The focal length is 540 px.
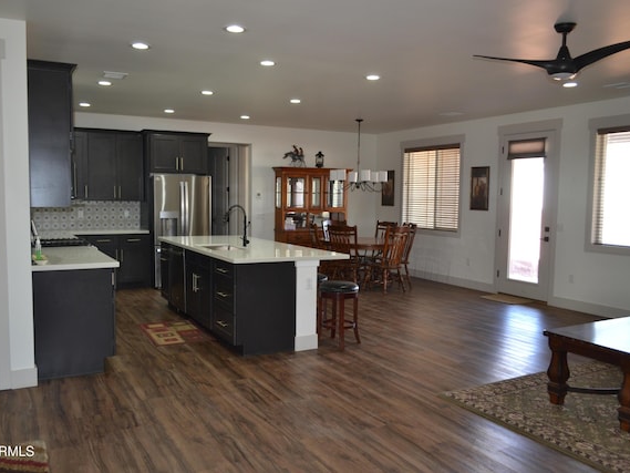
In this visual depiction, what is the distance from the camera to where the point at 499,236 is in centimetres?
806

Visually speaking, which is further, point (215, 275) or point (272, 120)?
point (272, 120)

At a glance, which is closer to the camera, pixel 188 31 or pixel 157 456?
pixel 157 456

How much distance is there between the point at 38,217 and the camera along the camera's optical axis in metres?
7.76

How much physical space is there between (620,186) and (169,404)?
18.7ft

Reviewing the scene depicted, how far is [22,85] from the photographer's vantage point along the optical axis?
12.3 feet

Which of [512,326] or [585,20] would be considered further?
[512,326]

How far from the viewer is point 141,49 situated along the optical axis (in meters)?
4.50

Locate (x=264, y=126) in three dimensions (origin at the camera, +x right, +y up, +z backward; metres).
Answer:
(-0.89, 1.92, -9.40)

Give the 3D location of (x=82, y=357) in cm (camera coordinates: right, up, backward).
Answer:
(-182, -95, -420)

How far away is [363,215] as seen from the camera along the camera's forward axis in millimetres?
10637

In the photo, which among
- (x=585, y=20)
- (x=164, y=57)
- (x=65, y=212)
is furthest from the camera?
(x=65, y=212)

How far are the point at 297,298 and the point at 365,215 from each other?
5.98 metres

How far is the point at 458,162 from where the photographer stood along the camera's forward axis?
8816 mm

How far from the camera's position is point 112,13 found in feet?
11.9

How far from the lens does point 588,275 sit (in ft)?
22.5

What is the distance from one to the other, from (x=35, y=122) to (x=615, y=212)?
6.30 metres

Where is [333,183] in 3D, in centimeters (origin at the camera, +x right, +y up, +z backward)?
(34, 96, -978)

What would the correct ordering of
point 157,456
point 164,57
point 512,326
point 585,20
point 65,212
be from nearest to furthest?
point 157,456 < point 585,20 < point 164,57 < point 512,326 < point 65,212

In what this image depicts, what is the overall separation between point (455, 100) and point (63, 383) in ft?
17.5

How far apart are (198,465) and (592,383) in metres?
3.09

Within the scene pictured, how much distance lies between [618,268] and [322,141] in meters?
5.39

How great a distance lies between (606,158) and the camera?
664 centimetres
